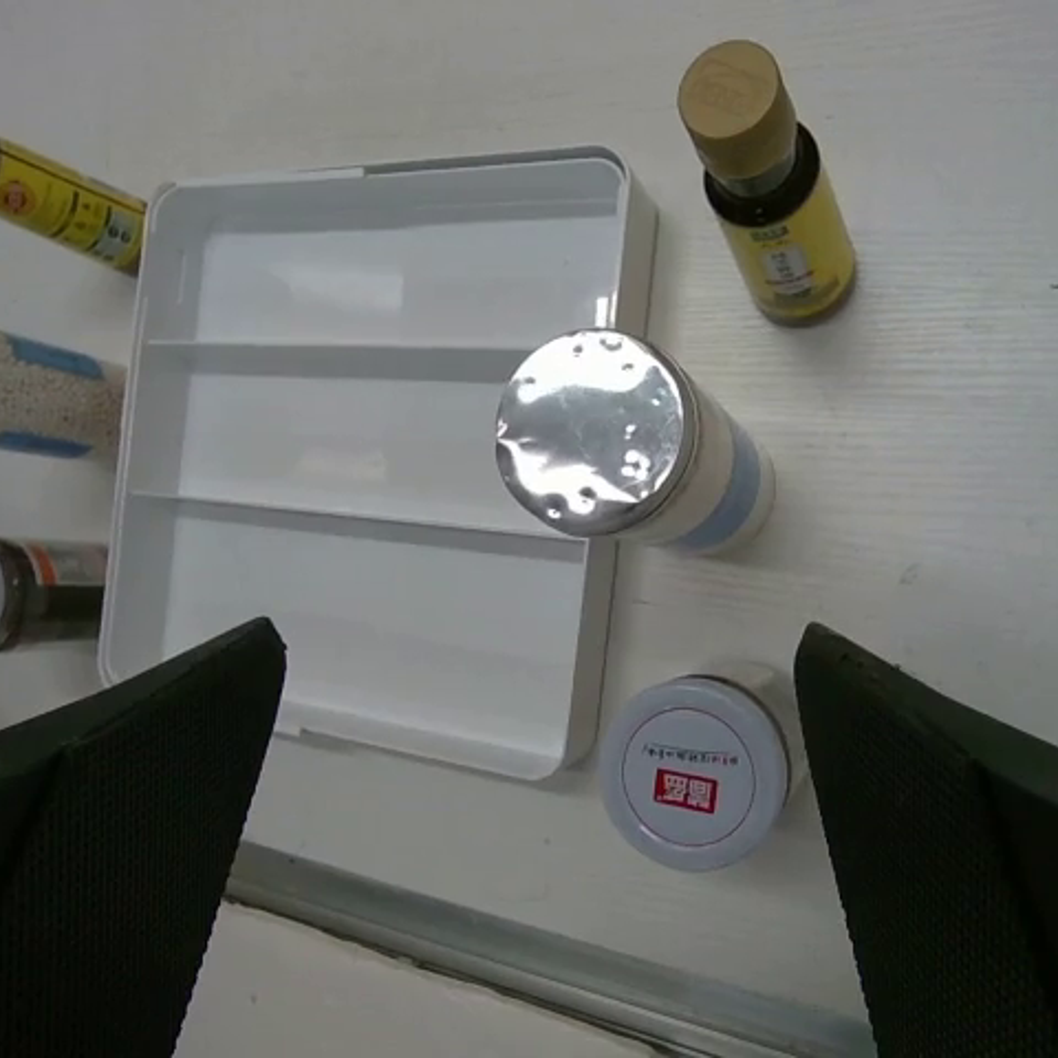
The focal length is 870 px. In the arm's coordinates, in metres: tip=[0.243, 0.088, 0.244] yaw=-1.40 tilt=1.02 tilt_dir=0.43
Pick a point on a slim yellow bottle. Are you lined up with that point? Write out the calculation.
Slim yellow bottle: pixel (765, 177)
Where the gripper would land if it went straight down: (771, 627)
Error right in the image: about 0.022 m
Error up in the image: about 0.133 m
Image right, in the arm's axes = (cos(yaw), sin(yaw)) = (cos(-1.40), sin(-1.40)) = (0.170, -0.985)
Image up, in the arm's axes = (-sin(yaw), cos(yaw)) = (0.985, 0.170)
Move = error right * image right + error up * image up = 0.022 * (0.170, -0.985) + 0.133 * (0.985, 0.170) = (0.135, 0.001) m
New position = tip + move = (0.243, 0.088) + (0.135, 0.001) = (0.378, 0.089) m
Distance to move = sqrt(0.135^2 + 0.001^2) = 0.135 m
Lined up (within 0.02 m)? 0.135 >= 0.02, so no
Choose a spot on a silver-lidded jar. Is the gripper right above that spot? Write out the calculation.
Silver-lidded jar: pixel (613, 446)
Where the gripper would land if it went straight down: (771, 627)
Error right in the image: about -0.017 m
Error up in the image: about 0.051 m
Image right, in the arm's axes = (cos(yaw), sin(yaw)) = (cos(-1.40), sin(-1.40)) = (0.170, -0.985)
Image up, in the arm's axes = (-sin(yaw), cos(yaw)) = (0.985, 0.170)
Move = error right * image right + error up * image up = -0.017 * (0.170, -0.985) + 0.051 * (0.985, 0.170) = (0.047, 0.025) m
New position = tip + move = (0.243, 0.088) + (0.047, 0.025) = (0.290, 0.113) m
Distance to move = sqrt(0.047^2 + 0.025^2) = 0.053 m
Lined up (within 0.02 m)? 0.053 >= 0.02, so no
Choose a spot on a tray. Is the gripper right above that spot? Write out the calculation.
Tray: pixel (340, 318)
Where the gripper would land if it went straight down: (771, 627)
Error right in the image: about -0.219 m
Error up in the image: about 0.158 m
Image right, in the arm's axes = (cos(yaw), sin(yaw)) = (cos(-1.40), sin(-1.40)) = (0.170, -0.985)
Image up, in the arm's axes = (-sin(yaw), cos(yaw)) = (0.985, 0.170)
Move = error right * image right + error up * image up = -0.219 * (0.170, -0.985) + 0.158 * (0.985, 0.170) = (0.118, 0.243) m
New position = tip + move = (0.243, 0.088) + (0.118, 0.243) = (0.361, 0.331) m
Distance to move = sqrt(0.118^2 + 0.243^2) = 0.270 m
Lined up (within 0.02 m)? 0.270 >= 0.02, so no
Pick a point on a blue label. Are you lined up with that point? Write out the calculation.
Blue label: pixel (36, 353)
Where the gripper would land if it went straight down: (771, 627)
Error right in the image: about -0.353 m
Error up in the image: about 0.133 m
Image right, in the arm's axes = (cos(yaw), sin(yaw)) = (cos(-1.40), sin(-1.40)) = (0.170, -0.985)
Image up, in the arm's axes = (-sin(yaw), cos(yaw)) = (0.985, 0.170)
Move = error right * image right + error up * image up = -0.353 * (0.170, -0.985) + 0.133 * (0.985, 0.170) = (0.071, 0.370) m
New position = tip + move = (0.243, 0.088) + (0.071, 0.370) = (0.314, 0.458) m
Distance to move = sqrt(0.071^2 + 0.370^2) = 0.377 m
Lined up (within 0.02 m)? 0.377 >= 0.02, so no
